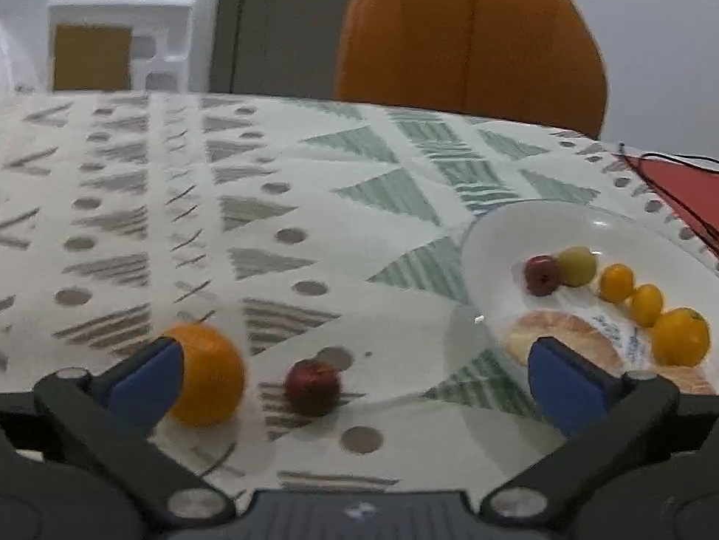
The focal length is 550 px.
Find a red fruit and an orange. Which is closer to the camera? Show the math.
Red fruit: at (313, 384), depth ≈ 21.9 cm
Orange: at (215, 367), depth ≈ 19.9 cm
Depths: 19.9 < 21.9
Answer: orange
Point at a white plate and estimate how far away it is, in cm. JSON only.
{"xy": [518, 230], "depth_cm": 33.0}
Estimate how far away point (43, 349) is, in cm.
21.5
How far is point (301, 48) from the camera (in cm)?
164.9
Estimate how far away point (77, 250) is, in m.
0.27
